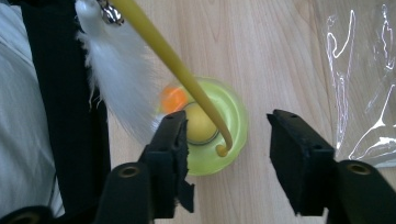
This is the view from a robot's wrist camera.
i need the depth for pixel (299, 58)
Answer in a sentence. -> The distance between the camera and pixel (299, 58) comes out to 0.281 m.
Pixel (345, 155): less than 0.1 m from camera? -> no
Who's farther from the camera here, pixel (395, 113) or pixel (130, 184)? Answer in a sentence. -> Of pixel (395, 113) and pixel (130, 184), the more distant from the viewpoint is pixel (395, 113).
